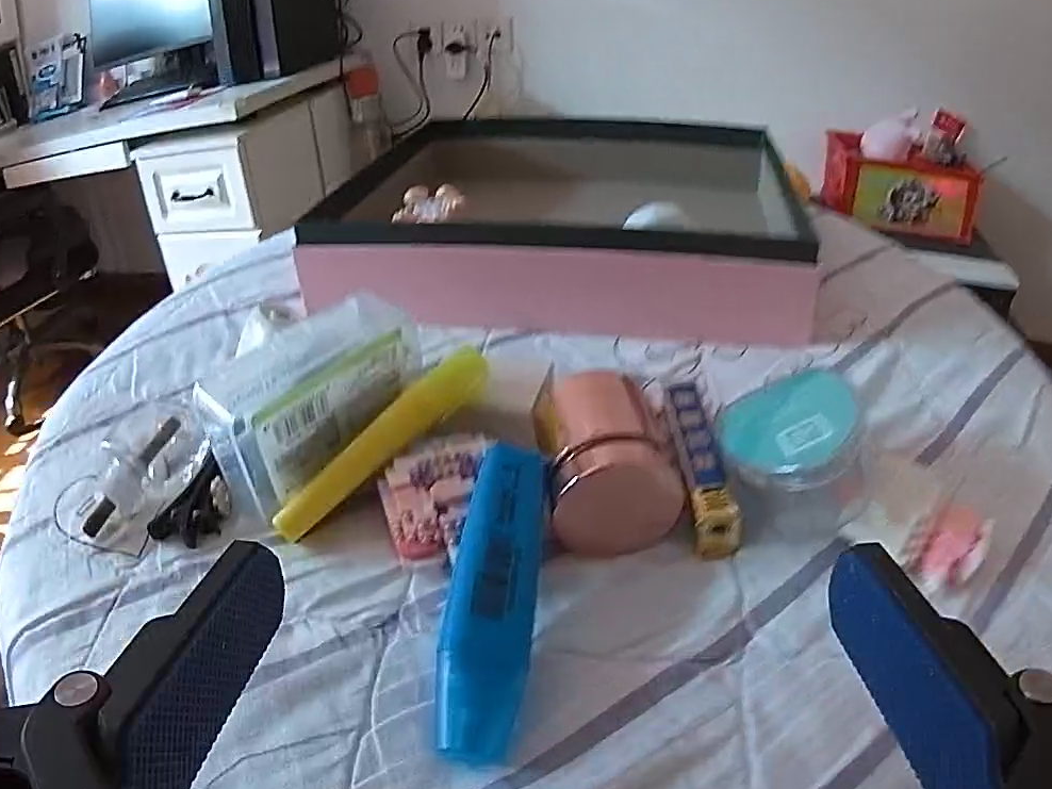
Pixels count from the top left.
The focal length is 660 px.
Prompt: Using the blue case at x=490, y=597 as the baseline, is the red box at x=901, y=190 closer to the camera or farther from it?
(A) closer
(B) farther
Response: (B)

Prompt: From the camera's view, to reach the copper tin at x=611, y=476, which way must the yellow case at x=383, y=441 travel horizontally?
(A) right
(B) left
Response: (A)

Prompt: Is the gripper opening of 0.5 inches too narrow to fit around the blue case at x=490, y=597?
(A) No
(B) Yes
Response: (B)

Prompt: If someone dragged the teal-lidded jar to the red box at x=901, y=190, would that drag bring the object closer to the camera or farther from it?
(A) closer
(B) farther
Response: (B)

